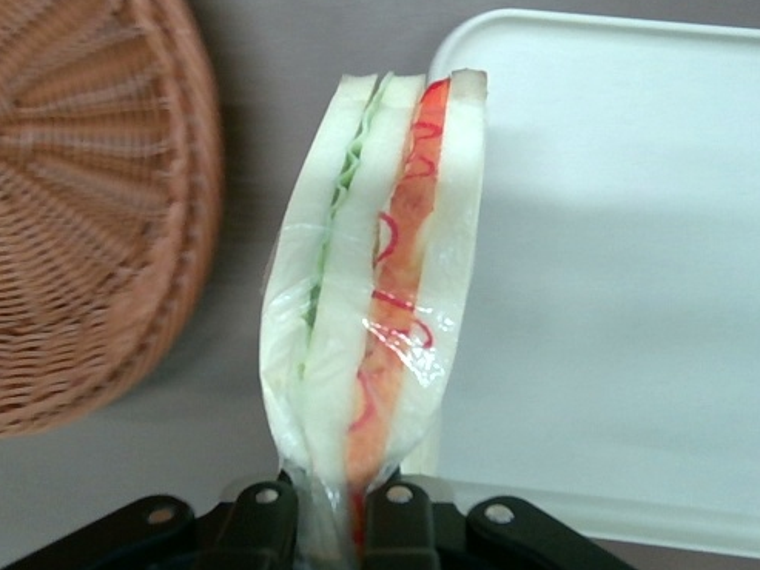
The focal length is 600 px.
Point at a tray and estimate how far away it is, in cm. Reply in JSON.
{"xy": [671, 365], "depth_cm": 30.5}
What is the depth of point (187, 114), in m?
0.236
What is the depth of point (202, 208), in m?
0.246
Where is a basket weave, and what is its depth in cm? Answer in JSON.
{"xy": [60, 165], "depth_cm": 29.1}
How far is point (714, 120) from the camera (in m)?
0.271
